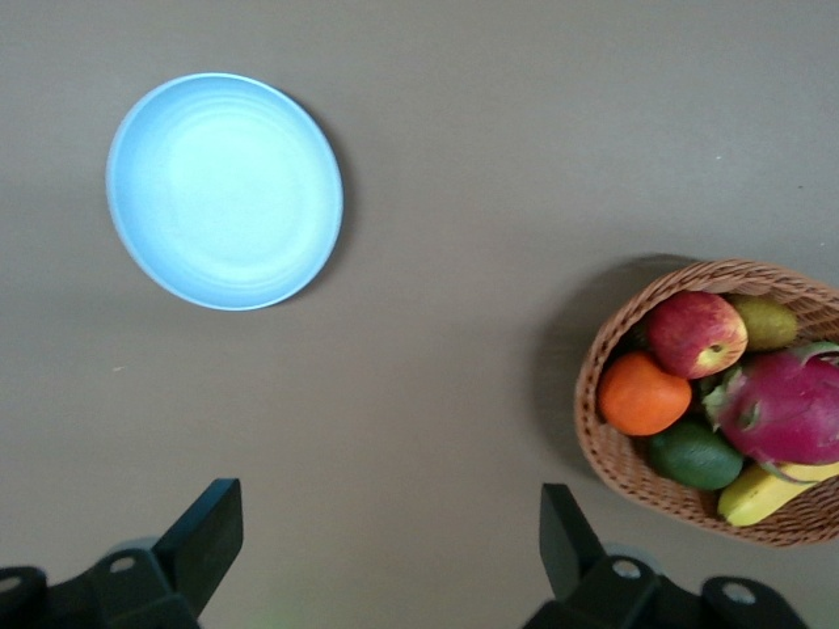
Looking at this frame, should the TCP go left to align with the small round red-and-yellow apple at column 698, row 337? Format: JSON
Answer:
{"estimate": false}
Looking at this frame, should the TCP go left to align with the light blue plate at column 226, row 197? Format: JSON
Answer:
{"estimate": true}
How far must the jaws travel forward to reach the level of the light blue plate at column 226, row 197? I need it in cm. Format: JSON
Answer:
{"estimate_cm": 30.2}
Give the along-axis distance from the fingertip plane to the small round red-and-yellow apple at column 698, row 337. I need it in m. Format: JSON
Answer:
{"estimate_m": 0.238}
